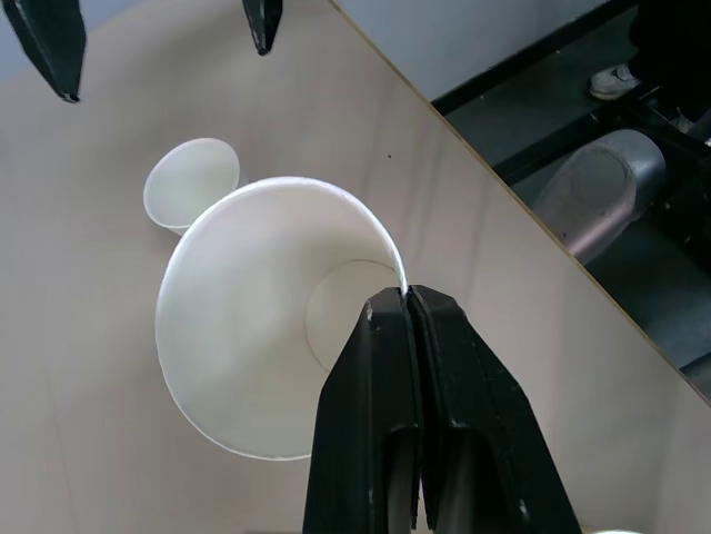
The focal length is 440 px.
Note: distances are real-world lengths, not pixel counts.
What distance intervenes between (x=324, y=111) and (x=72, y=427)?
0.341 metres

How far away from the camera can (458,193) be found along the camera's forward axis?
0.340 meters

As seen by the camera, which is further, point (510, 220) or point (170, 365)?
point (510, 220)

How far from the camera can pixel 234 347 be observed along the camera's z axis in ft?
0.468

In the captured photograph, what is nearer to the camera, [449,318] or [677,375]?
[449,318]

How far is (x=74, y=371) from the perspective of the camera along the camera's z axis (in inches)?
14.16

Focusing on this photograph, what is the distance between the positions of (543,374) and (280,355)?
195 mm

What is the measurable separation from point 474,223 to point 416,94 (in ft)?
0.481

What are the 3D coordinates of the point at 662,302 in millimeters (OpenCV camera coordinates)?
(651, 71, 917)

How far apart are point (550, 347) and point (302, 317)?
0.621 feet

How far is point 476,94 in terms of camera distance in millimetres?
1160

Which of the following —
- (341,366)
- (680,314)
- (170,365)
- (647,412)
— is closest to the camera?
(341,366)

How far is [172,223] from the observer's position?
1.017 feet

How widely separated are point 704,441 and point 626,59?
1.169 meters

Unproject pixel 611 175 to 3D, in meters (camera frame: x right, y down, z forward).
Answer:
(0.247, -0.090, 0.420)

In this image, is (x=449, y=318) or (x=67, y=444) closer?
(x=449, y=318)

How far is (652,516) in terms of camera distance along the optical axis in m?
0.239

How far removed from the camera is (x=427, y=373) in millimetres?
68

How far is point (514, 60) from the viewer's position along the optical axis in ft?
3.681

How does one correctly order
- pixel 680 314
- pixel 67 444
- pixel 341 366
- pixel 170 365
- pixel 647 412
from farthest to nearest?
pixel 680 314, pixel 67 444, pixel 647 412, pixel 170 365, pixel 341 366

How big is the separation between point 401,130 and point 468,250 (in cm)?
12.8

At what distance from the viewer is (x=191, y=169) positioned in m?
0.328

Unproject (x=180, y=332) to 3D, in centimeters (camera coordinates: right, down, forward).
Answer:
(-5.0, 1.8, 12.5)
